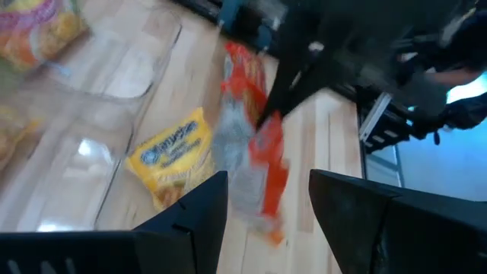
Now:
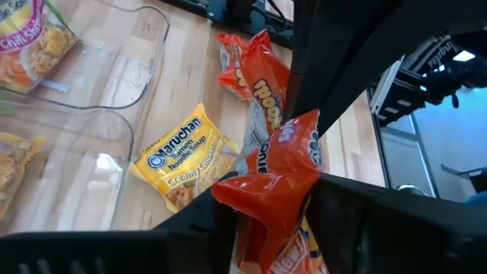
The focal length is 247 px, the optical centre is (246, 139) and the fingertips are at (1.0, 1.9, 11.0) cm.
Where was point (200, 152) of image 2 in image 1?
[194, 154]
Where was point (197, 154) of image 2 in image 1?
[190, 155]
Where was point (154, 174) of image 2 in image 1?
[145, 170]
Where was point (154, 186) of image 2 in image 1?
[144, 182]
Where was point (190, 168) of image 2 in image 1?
[182, 168]
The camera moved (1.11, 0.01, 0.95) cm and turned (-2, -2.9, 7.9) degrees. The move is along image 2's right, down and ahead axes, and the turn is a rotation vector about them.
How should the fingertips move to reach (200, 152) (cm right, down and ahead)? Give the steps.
Match in image 1: (194, 154)
Lens distortion: small
Corrected for the turn = (194, 154) rotated by (2, 2.9, -7.9) degrees = (209, 151)
Disparity in x = 209 - 200 = 9 px, too small to triangulate
Estimated depth ~ 34.3 cm
Right of the camera = (x - centre x) * depth / focal length = (200 - 246) * 34.3 / 247 = -6.4 cm
Down from the camera = (y - centre y) * depth / focal length = (152 - 139) * 34.3 / 247 = 1.8 cm
From the fingertips = (right, down, depth) - fingertips = (-6.4, 1.8, 34.3) - (1.0, 1.9, 11.0) = (-7.4, -0.1, 23.3) cm
If I closed now, would that point be between the fingertips? no
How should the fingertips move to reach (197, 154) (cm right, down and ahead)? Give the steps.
Match in image 1: (190, 155)
Lens distortion: small
Corrected for the turn = (190, 155) rotated by (2, 2.9, -7.9) degrees = (205, 153)
Disparity in x = 205 - 197 = 8 px, too small to triangulate
Estimated depth ~ 34.1 cm
Right of the camera = (x - centre x) * depth / focal length = (197 - 246) * 34.1 / 247 = -6.8 cm
Down from the camera = (y - centre y) * depth / focal length = (154 - 139) * 34.1 / 247 = 2.1 cm
From the fingertips = (right, down, depth) - fingertips = (-6.8, 2.1, 34.1) - (1.0, 1.9, 11.0) = (-7.8, 0.2, 23.1) cm
If I closed now, would that point be between the fingertips? no
